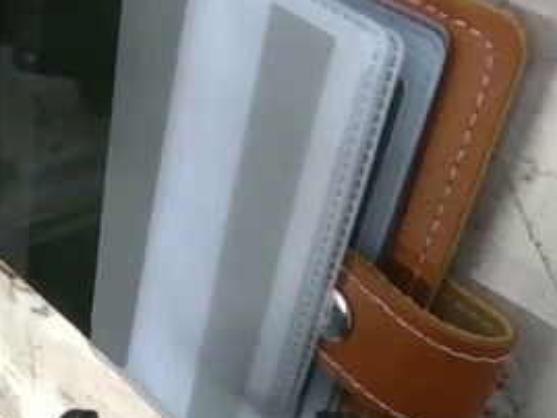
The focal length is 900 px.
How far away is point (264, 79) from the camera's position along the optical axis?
0.452 feet

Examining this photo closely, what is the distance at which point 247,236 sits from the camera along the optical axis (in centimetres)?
14.7

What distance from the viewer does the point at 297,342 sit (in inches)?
5.75

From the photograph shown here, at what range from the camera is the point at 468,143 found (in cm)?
12.9

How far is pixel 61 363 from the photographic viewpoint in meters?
0.23

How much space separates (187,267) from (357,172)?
0.133ft

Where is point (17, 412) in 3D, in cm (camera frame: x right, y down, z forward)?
(-7.5, 5.8, 25.0)

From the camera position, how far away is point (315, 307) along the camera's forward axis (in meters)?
0.14

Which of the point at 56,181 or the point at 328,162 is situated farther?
the point at 56,181

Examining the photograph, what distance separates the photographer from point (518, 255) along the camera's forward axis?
137 mm

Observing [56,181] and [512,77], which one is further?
[56,181]

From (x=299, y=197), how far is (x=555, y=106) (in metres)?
0.04

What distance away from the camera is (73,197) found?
176 millimetres

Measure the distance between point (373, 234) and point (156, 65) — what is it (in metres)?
0.05

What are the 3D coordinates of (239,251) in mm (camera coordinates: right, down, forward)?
(-7, 7, 149)

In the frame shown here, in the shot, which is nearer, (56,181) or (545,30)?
(545,30)

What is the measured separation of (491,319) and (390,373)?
0.02 m

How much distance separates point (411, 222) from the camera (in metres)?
0.14

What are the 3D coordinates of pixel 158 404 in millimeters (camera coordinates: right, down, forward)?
(-24, 39, 176)

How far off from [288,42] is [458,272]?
0.147 ft
